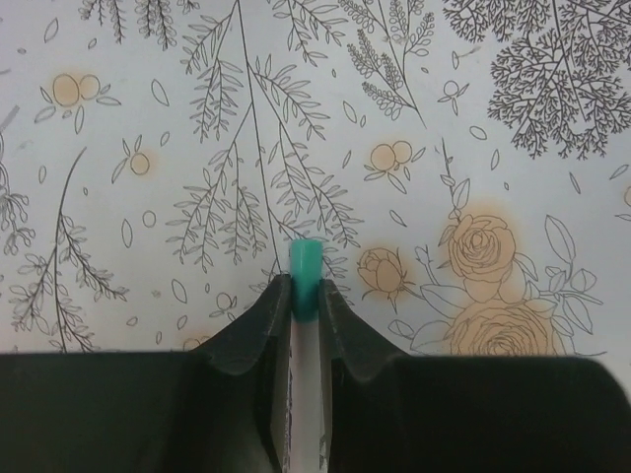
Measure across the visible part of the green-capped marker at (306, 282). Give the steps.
True span ~ 3.2 cm
Edge pixels: (306, 239), (306, 321)
Span in the image = 321 - 239 = 82 px
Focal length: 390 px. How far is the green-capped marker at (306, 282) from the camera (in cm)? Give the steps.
Depth = focal length * true span / span in the image = 390 * 3.2 / 82 = 15.2 cm
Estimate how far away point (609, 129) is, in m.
0.146
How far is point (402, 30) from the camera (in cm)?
14.7
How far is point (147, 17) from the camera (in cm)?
15.2
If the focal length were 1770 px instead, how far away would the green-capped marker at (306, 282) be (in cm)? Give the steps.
Depth = focal length * true span / span in the image = 1770 * 3.2 / 82 = 69.1 cm
